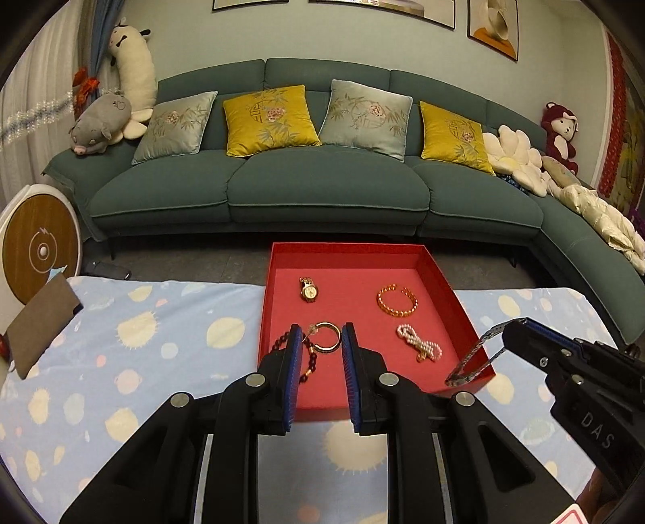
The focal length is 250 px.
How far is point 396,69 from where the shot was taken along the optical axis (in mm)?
1093

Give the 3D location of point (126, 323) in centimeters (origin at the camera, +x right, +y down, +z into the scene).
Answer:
(-27.9, 7.5, 26.7)

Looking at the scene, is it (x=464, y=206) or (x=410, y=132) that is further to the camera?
(x=410, y=132)

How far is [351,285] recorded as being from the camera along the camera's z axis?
36.8 cm

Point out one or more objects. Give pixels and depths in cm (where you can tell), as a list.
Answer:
- red tray [347, 252]: 37.8 cm
- gold hoop earring [327, 337]
- green sofa [323, 181]: 78.6 cm

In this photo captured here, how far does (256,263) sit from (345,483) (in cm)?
91.7

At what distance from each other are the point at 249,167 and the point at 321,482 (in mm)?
913

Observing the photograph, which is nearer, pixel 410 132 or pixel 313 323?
pixel 313 323

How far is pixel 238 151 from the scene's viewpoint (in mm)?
946

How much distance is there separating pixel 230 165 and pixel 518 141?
1660mm

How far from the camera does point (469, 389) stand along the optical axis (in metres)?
0.207

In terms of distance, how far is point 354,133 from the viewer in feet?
3.341

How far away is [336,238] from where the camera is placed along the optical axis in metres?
1.170

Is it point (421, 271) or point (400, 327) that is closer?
point (400, 327)

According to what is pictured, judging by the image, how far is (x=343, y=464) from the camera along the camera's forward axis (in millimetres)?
180

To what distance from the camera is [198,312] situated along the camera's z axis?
1.003ft

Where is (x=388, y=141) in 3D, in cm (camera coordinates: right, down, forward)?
(29.4, -59.7, 101.5)

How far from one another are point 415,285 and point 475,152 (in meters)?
1.090
